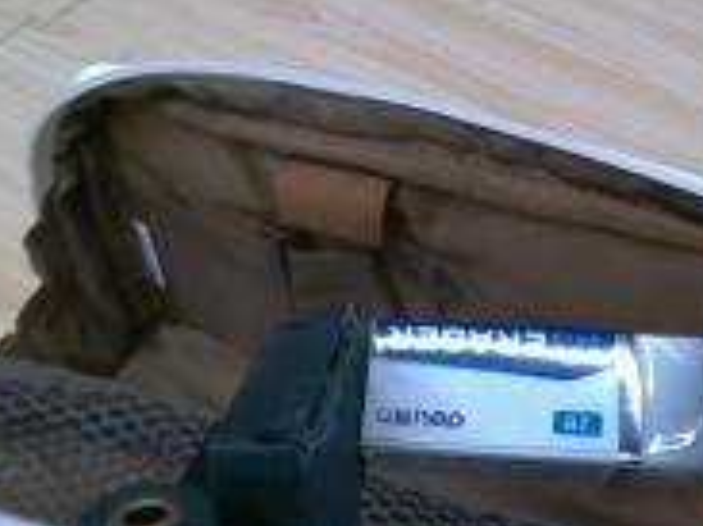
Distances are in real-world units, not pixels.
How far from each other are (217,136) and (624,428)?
0.123 metres

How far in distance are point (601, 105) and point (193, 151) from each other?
0.174m

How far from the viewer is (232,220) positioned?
203 mm

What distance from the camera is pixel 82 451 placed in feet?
0.574

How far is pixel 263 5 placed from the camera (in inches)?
14.26

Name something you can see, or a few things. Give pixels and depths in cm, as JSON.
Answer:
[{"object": "white eraser", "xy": [516, 393], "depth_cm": 9.3}]

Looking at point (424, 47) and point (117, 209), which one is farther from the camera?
point (424, 47)

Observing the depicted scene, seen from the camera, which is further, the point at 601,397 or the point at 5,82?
the point at 5,82

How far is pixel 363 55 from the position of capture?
33.7cm

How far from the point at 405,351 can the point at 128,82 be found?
0.109 m

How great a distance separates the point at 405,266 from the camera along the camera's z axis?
19.4cm

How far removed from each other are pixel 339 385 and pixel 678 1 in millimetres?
314

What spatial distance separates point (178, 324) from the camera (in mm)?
251

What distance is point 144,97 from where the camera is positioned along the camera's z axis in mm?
186

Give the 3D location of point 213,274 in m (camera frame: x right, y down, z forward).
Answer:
(-0.035, 0.003, 0.221)

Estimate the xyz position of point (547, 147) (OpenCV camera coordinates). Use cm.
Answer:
(3.6, -2.1, 14.9)

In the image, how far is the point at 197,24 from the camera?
14.15 inches
